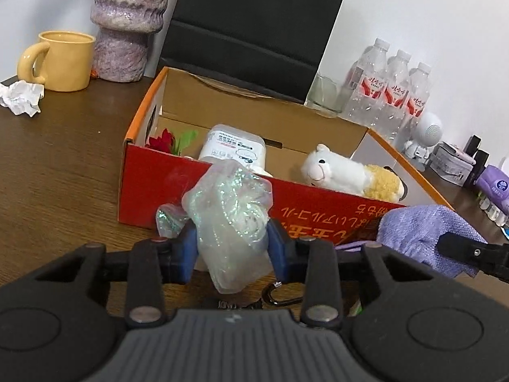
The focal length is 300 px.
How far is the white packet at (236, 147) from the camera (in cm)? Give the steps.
Real span ≈ 6.3 cm
Edges: (205, 140), (265, 155)
Span in the image = sqrt((265 - 205)^2 + (155 - 140)^2) = 62 px
Distance from the camera = focal length * real span / span in the image = 300 * 6.3 / 62 = 30.5 cm
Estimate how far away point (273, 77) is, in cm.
49.2
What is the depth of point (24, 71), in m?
0.323
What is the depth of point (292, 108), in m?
0.429
